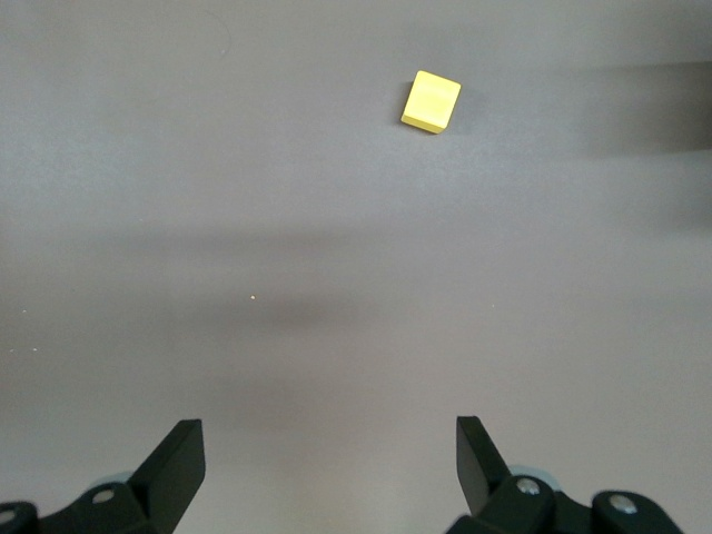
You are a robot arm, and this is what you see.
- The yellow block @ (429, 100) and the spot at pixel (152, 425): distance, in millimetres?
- ~554 mm
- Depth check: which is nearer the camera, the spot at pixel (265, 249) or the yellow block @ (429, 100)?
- The yellow block @ (429, 100)
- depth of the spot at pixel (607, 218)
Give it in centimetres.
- ~52.0 cm
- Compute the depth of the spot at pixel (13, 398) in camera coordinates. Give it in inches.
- ~23.3 in
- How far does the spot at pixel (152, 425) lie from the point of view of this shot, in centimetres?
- ~59.3 cm
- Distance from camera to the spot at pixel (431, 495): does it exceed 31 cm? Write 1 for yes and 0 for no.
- 1
